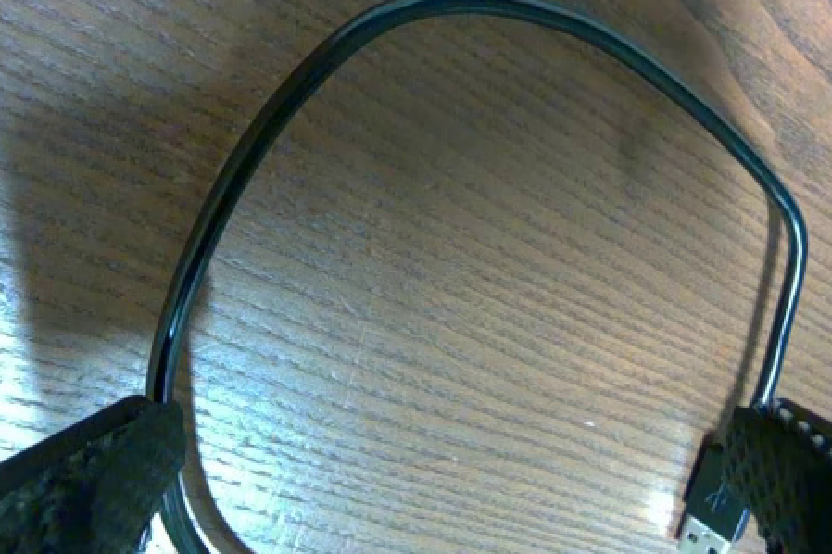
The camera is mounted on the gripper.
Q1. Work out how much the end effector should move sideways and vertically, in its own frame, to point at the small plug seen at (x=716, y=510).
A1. The alignment correction needed for the small plug seen at (x=716, y=510) in the gripper's own frame is 72 millimeters to the right and 72 millimeters down.

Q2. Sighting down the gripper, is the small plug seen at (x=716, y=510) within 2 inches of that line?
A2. No.

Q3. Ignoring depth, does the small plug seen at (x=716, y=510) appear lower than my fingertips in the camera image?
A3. Yes.

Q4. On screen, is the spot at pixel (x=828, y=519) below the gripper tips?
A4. Yes.

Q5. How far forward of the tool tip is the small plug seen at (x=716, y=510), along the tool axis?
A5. The small plug seen at (x=716, y=510) is 42 millimeters ahead.

